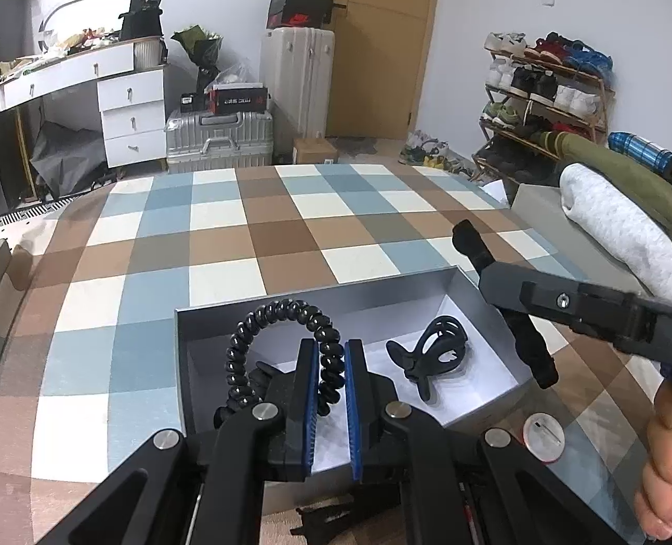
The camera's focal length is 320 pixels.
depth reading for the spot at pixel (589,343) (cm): 25.1
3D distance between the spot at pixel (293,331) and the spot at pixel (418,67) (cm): 246.9
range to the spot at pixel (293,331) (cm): 19.0
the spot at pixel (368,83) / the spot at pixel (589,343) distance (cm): 219.6
